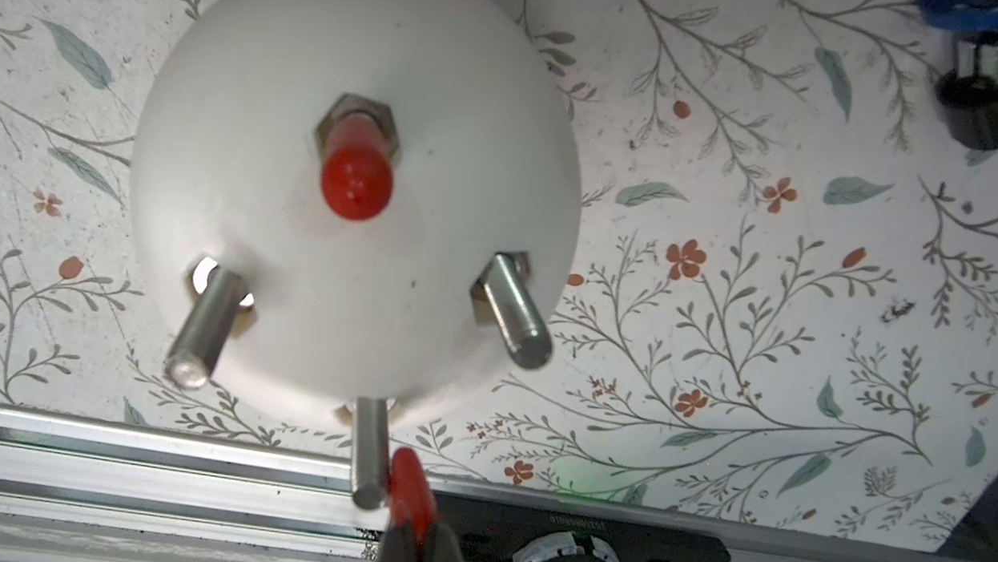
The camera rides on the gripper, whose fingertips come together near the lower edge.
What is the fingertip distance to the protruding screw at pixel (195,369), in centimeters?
5.1 centimeters, roughly.

